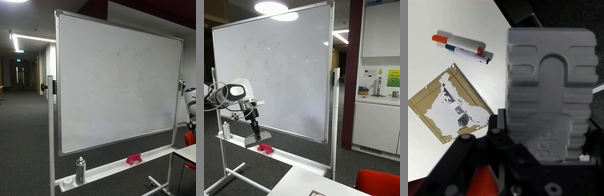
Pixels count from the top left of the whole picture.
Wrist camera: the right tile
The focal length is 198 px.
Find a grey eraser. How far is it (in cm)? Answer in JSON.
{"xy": [551, 81], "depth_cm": 12.8}
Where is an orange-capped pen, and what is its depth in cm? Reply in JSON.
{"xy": [461, 45], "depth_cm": 46.2}
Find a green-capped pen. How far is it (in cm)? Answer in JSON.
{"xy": [468, 54], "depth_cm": 46.4}
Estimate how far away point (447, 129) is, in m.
0.661
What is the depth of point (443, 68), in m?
0.533
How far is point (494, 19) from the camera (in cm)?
41.8
